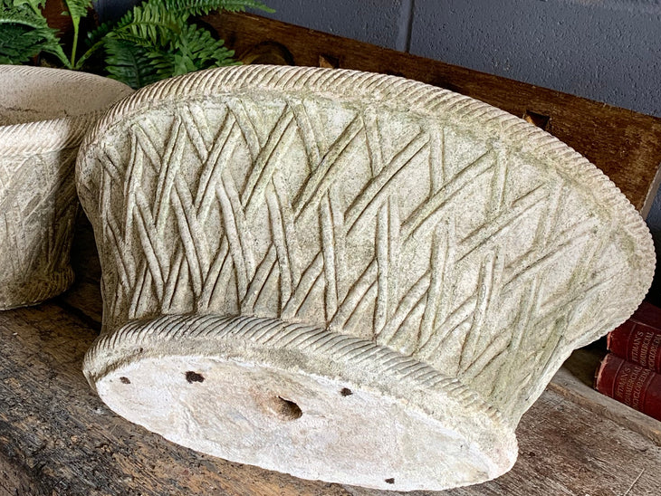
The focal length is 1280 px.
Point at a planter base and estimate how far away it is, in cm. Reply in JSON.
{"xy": [300, 405], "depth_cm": 115.8}
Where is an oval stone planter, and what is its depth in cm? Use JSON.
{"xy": [347, 272], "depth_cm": 111.0}
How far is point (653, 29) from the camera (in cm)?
153.8
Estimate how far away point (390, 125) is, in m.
1.077
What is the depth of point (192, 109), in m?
1.142
